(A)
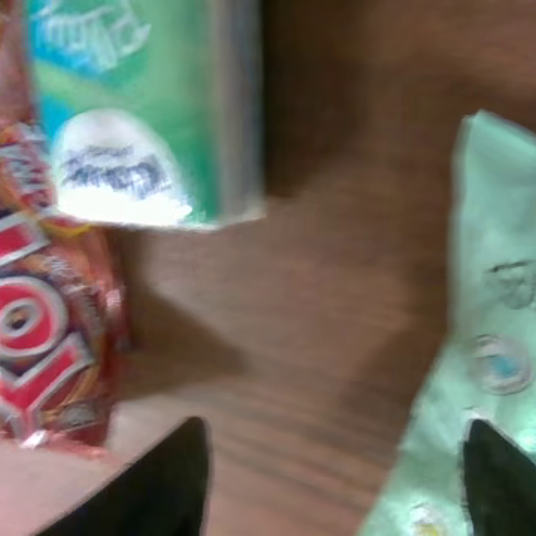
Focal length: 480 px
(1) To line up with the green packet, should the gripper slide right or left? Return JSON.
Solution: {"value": "left"}
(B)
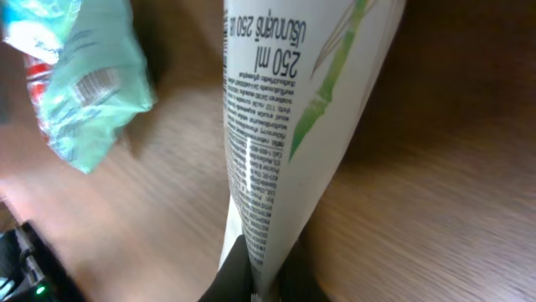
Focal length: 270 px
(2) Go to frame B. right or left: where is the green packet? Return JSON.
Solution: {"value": "left"}
